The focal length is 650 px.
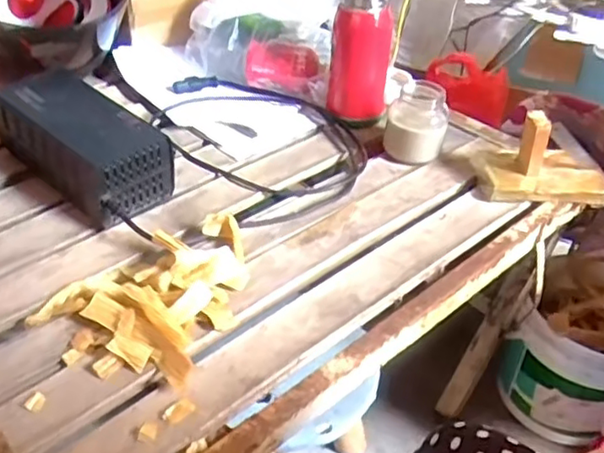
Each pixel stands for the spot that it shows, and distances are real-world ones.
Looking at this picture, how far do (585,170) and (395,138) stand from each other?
0.791 feet

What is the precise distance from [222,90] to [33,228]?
14.13 inches

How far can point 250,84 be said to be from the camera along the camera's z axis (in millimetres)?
944

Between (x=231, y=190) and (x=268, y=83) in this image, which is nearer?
(x=231, y=190)

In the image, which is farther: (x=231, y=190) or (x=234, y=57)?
(x=234, y=57)

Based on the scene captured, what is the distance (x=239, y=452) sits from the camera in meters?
0.531

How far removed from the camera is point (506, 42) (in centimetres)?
138.2

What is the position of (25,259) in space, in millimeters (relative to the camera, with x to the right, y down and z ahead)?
(-288, 35, 675)

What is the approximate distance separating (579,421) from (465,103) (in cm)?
58.4

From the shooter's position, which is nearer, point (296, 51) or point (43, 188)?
point (43, 188)

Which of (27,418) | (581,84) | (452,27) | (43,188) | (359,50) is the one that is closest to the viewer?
(27,418)

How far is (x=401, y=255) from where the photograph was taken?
0.704 metres

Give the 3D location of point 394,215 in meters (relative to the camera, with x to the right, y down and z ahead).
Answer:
(0.108, -0.013, 0.769)

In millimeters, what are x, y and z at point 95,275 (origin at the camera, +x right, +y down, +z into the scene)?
(-214, 50, 671)

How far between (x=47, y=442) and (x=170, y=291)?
0.176m

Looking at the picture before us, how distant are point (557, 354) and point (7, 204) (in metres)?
0.737

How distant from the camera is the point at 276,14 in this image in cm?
102.5

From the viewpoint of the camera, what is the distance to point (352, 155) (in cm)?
86.0

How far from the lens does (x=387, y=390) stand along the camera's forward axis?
1.005 meters

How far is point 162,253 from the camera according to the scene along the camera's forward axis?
0.670 meters

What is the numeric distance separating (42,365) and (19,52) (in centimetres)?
48.9

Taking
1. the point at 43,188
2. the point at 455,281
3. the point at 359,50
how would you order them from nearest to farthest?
the point at 455,281
the point at 43,188
the point at 359,50

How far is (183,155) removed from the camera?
0.832 m
